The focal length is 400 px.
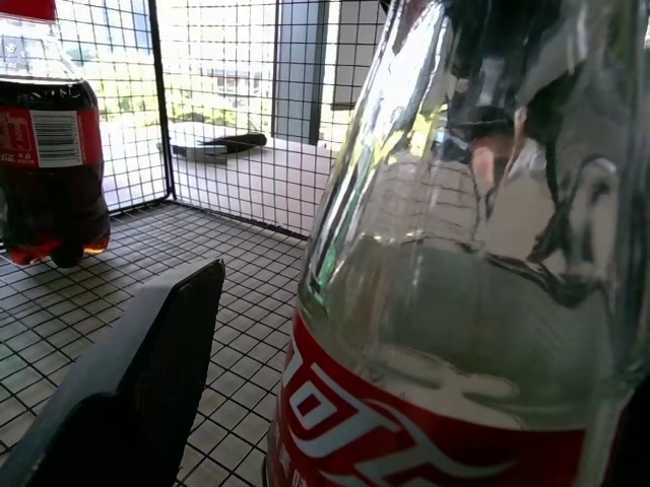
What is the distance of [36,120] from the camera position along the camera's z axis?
0.716 feet

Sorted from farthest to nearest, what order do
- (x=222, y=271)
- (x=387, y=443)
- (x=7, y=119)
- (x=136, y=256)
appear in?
(x=136, y=256) → (x=7, y=119) → (x=222, y=271) → (x=387, y=443)

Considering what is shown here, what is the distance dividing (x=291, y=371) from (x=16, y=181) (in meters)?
0.241

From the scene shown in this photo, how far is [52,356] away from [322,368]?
0.607ft

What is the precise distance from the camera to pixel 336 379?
0.065m

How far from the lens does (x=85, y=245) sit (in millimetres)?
266

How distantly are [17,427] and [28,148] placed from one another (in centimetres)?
14.9

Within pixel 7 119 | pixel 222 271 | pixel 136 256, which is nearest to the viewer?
pixel 222 271

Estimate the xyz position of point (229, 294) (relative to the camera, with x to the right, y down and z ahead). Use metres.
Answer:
(-0.062, 0.033, 0.255)

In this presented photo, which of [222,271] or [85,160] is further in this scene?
[85,160]

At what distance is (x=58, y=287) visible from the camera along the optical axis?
244 mm

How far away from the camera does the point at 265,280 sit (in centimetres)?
27.5

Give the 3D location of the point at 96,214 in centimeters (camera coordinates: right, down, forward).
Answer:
(-15.5, -1.9, 26.7)

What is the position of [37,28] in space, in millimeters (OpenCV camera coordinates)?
(-162, -119, 220)

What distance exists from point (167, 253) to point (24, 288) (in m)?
0.090

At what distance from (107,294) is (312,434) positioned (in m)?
0.220

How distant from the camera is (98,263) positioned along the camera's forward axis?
27.5cm

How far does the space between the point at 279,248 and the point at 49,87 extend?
0.593ft

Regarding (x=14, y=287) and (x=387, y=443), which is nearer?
(x=387, y=443)

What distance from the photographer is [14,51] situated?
21.6 centimetres

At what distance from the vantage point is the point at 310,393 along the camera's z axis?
0.223 ft

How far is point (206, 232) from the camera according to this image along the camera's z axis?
340 mm

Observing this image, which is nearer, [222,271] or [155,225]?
[222,271]
